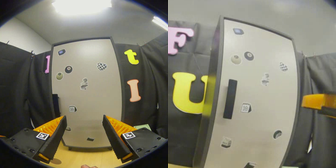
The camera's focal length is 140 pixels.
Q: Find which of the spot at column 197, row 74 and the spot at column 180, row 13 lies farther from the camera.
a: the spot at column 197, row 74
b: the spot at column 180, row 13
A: b
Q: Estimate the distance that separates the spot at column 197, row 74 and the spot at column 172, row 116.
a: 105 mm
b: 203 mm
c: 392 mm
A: c
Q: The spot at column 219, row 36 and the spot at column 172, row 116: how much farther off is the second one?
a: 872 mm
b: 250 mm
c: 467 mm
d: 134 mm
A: b
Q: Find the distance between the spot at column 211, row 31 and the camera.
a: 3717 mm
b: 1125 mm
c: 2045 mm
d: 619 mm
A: b
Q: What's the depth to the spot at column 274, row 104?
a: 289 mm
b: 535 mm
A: b
